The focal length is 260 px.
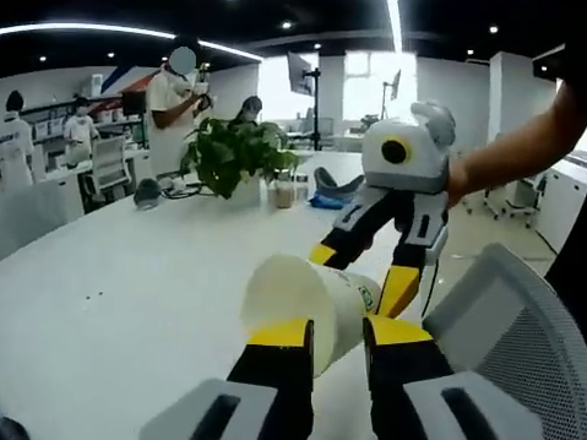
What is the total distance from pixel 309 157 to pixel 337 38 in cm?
427.8

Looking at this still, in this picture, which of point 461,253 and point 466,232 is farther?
point 466,232

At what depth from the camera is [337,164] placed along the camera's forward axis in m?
1.505

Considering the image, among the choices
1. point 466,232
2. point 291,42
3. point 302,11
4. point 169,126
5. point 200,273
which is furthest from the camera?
point 291,42

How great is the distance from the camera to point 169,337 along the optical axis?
0.356 metres

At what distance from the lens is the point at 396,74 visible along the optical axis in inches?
95.92

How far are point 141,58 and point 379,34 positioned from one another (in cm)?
497.5

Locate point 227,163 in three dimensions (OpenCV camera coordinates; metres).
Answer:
(-0.203, -0.164, 0.753)

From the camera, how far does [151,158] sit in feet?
4.533

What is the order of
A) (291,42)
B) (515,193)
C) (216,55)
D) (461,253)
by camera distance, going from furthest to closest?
(216,55), (291,42), (515,193), (461,253)

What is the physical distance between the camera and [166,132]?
137.1 cm

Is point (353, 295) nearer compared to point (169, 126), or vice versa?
point (353, 295)

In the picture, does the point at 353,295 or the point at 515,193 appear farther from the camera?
the point at 515,193

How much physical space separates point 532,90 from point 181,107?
5450 mm

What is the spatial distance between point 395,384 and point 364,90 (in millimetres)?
5777

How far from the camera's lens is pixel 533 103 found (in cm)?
281.4

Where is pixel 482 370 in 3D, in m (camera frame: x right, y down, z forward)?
(0.214, 0.193, 0.212)

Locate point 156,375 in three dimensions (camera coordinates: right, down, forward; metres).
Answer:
(-0.204, 0.222, 0.282)

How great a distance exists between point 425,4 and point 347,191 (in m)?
3.865

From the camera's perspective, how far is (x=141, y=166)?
2723 mm

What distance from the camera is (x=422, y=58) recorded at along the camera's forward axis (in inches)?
164.36

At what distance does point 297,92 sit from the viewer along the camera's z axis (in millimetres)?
2017

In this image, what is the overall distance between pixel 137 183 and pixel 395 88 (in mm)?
3212
